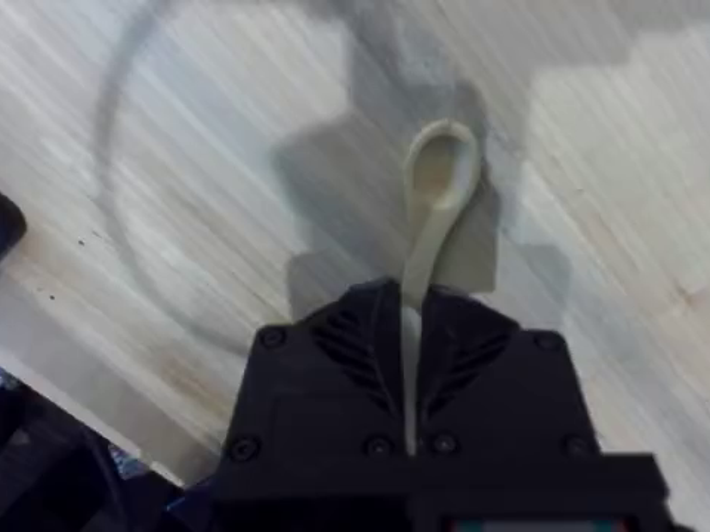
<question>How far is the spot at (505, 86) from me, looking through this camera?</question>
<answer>16.7 cm</answer>
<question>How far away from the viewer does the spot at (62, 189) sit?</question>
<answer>19.8 cm</answer>
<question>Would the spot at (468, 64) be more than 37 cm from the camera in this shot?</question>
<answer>No</answer>
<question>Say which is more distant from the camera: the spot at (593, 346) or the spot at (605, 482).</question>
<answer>The spot at (593, 346)</answer>
